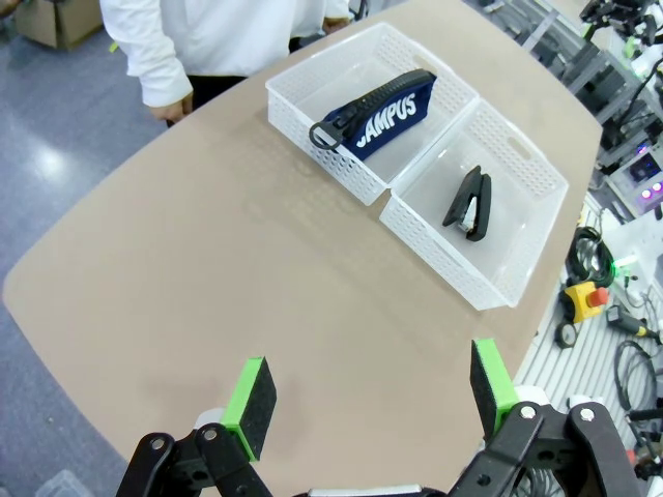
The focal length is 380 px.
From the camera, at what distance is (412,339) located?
46.1 cm

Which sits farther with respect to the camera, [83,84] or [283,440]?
[83,84]

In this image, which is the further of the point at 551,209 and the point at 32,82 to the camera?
the point at 32,82

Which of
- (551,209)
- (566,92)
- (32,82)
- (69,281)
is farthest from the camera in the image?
(32,82)

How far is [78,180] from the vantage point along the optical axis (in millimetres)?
1310

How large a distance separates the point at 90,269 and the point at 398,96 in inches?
18.62

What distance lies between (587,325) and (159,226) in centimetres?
88.6

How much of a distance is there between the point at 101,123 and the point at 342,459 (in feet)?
5.586

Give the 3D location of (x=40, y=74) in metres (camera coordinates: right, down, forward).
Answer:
(-1.595, -0.982, 1.421)

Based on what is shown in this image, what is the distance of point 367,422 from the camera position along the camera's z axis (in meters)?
0.410

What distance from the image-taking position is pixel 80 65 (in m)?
1.488

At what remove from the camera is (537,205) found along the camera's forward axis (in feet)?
1.971

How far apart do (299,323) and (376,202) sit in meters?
0.201

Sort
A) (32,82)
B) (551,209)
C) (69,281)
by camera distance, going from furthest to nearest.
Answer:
(32,82)
(551,209)
(69,281)

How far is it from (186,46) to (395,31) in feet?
1.211

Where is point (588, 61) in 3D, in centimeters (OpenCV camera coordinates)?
(190.3, -143.7, 207.5)

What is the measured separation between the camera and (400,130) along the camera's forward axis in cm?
56.7

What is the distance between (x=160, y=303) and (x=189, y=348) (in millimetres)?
61

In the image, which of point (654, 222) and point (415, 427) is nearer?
point (415, 427)

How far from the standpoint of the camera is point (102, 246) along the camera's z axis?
0.396 metres

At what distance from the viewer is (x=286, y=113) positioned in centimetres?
47.1

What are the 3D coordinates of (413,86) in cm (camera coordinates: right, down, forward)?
(11.9, -24.9, 51.2)

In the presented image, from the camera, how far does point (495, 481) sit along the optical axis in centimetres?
6.2
